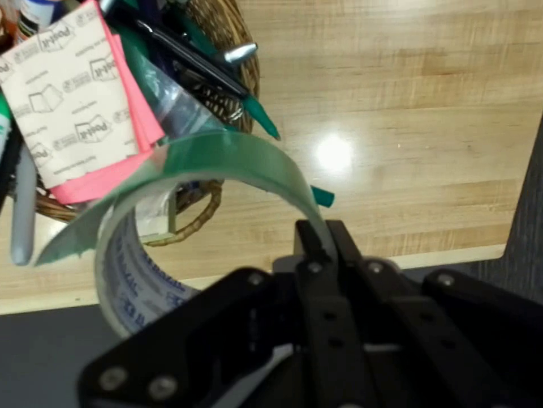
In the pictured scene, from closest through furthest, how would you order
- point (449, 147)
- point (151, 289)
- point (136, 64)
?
point (151, 289) < point (136, 64) < point (449, 147)

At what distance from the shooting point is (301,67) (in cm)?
35.3

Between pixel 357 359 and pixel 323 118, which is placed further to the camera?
pixel 323 118

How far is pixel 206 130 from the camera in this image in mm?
211

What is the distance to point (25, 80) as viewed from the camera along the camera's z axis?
0.683 ft

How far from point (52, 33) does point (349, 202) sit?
0.298 meters

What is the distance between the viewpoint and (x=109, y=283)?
0.484 ft

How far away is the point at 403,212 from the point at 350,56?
0.556 feet

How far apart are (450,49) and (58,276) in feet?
1.371

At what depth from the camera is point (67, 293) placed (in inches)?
15.79

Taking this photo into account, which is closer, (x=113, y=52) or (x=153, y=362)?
(x=153, y=362)

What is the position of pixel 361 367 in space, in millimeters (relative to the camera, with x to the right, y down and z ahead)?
(17, 31, 79)

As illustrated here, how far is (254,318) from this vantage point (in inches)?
4.54

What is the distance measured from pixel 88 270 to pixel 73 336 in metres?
0.144

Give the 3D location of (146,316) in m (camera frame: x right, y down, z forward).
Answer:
(-0.050, 0.045, 0.164)

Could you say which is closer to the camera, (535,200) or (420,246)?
(420,246)

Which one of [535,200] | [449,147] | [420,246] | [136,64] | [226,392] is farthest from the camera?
[535,200]

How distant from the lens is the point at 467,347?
0.089 metres

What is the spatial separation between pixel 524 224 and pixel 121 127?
1.450 metres

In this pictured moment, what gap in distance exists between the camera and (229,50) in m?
0.216

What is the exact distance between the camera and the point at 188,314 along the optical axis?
3.99 inches

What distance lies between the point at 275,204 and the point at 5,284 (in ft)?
0.883

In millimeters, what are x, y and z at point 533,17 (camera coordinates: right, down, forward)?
(228, -163, 377)
